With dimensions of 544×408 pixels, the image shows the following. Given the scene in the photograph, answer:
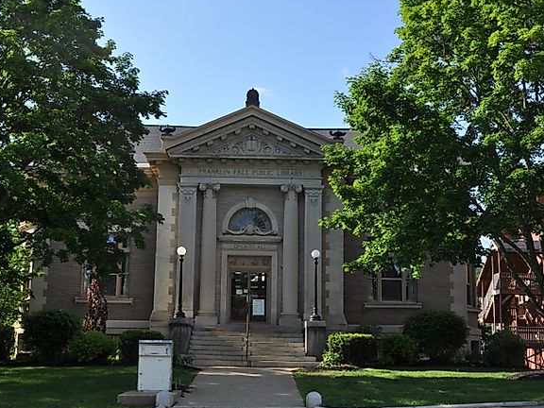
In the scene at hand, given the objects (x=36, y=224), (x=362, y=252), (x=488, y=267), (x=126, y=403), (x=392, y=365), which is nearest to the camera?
(x=126, y=403)

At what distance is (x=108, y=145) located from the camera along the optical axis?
831 inches

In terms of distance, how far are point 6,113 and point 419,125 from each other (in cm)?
1108

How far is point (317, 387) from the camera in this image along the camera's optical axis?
1806 centimetres

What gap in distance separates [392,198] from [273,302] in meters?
11.0

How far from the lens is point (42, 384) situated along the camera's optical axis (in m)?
18.8

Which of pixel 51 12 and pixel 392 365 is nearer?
pixel 51 12

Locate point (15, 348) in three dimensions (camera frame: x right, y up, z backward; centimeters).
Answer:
(-1077, -609, -3051)

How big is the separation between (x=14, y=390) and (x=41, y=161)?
6.19 metres

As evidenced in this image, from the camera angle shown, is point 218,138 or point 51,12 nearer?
point 51,12

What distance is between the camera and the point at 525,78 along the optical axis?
17661mm

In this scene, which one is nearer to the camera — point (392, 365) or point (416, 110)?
point (416, 110)

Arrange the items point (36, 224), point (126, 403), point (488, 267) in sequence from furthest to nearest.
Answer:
point (488, 267) > point (36, 224) > point (126, 403)

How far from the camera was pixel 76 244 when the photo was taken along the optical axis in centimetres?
1947

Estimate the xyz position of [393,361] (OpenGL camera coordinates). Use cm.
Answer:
(445, -576, -2679)

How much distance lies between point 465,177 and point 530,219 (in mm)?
2038

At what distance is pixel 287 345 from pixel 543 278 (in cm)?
987

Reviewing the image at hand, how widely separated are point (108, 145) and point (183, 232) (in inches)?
357

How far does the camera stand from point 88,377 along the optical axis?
20.3 m

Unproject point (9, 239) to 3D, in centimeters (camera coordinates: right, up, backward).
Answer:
(-747, -101, -2067)

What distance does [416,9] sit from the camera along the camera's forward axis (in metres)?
21.7

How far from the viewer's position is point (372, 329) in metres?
28.9

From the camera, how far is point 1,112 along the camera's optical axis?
1899cm
